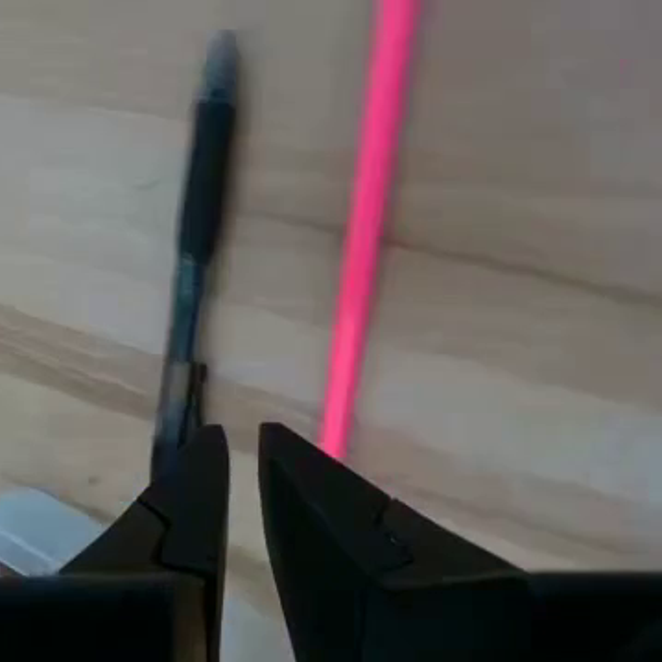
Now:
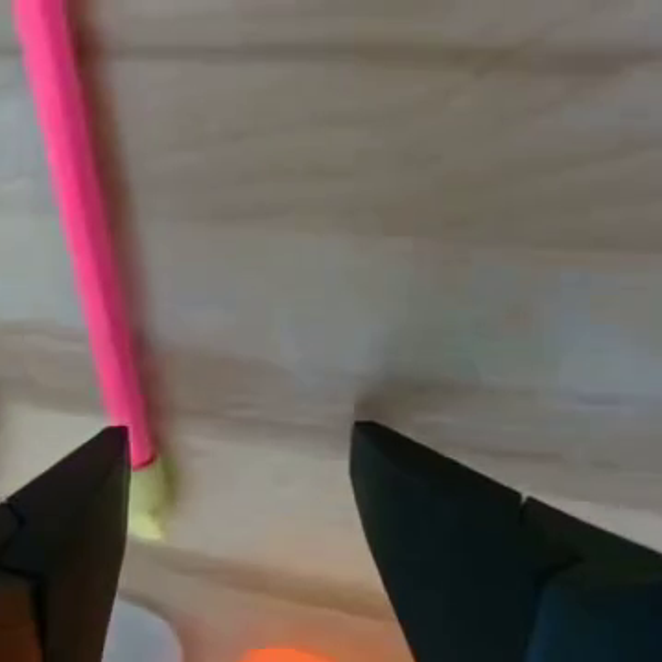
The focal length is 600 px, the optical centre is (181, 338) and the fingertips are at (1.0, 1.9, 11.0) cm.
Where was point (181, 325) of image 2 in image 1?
[386, 415]
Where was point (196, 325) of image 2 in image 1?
[397, 417]
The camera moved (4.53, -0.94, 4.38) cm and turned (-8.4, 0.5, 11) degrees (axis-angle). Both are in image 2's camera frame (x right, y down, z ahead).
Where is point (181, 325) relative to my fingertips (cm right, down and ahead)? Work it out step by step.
Same point in image 1: (386, 415)
Lens distortion: small
With the camera's turn undone = (386, 415) rotated by (8.4, -0.5, -11) degrees = (382, 287)
Disparity in x = 382 - 181 = 201 px
Pixels from centre = 382 - 181 = 201 px
Depth = (focal length * move right - pixels from centre * move ahead) / disparity = (600 * 4.53 - 201 * 4.38) / 201 = (2718 - 880.38) / 201 = 1837.62 / 201 = 9.1 cm
Right of the camera = (x - centre x) * depth / focal length = (181 - 181) * 9.1 / 600 = 0.0 cm
Down from the camera = (y - centre y) * depth / focal length = (325 - 338) * 9.1 / 600 = -0.2 cm
Offset = (right, down, depth) - fingertips = (0.0, -0.2, 9.1) - (1.0, 1.9, 11.0) = (-1.0, -2.1, -1.9) cm
If I closed now, would that point be between the fingertips? no
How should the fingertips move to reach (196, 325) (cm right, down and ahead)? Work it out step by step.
Same point in image 1: (397, 417)
Lens distortion: small
With the camera's turn undone = (397, 417) rotated by (8.4, -0.5, -11) degrees = (393, 287)
Disparity in x = 393 - 196 = 197 px
Pixels from centre = 393 - 181 = 212 px
Depth = (focal length * move right - pixels from centre * move ahead) / disparity = (600 * 4.53 - 212 * 4.38) / 197 = (2718 - 928.56) / 197 = 1789.44 / 197 = 9.1 cm
Right of the camera = (x - centre x) * depth / focal length = (196 - 181) * 9.1 / 600 = 0.2 cm
Down from the camera = (y - centre y) * depth / focal length = (325 - 338) * 9.1 / 600 = -0.2 cm
Offset = (right, down, depth) - fingertips = (0.2, -0.2, 9.1) - (1.0, 1.9, 11.0) = (-0.8, -2.1, -1.9) cm
If I closed now, would that point be between the fingertips? no
